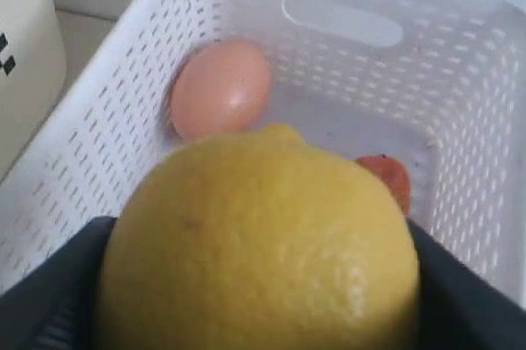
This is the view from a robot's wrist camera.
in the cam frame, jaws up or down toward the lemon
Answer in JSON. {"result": "up"}
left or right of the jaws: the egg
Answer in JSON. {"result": "left"}
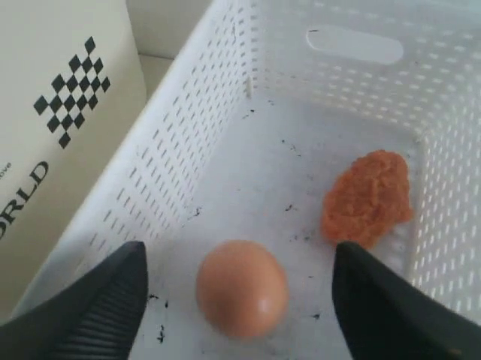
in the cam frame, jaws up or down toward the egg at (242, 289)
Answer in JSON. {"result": "down"}
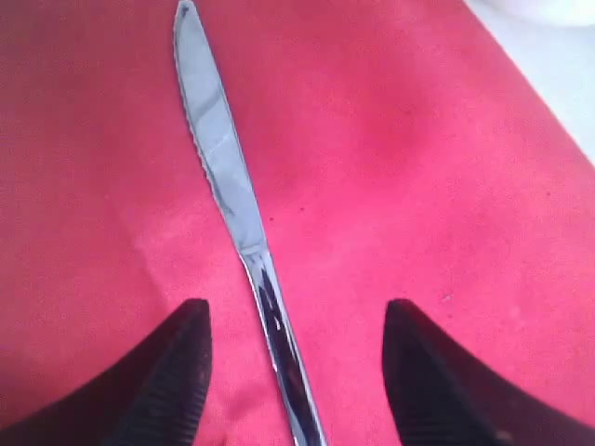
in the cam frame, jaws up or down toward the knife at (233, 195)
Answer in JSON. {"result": "up"}
